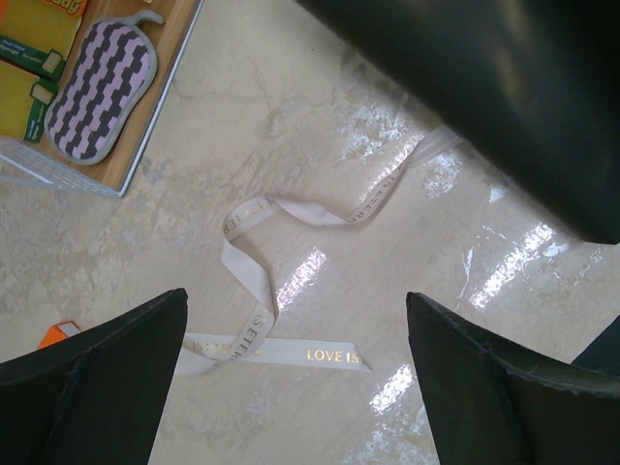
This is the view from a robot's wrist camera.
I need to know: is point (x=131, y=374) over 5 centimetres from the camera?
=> yep
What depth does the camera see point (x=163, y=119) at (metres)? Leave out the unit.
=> 0.402
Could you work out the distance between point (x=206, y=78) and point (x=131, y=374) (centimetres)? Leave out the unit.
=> 35.8
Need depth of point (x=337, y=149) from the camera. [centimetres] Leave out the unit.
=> 36.1
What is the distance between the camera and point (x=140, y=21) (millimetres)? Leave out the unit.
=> 380
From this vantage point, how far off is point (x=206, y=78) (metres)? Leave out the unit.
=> 0.391
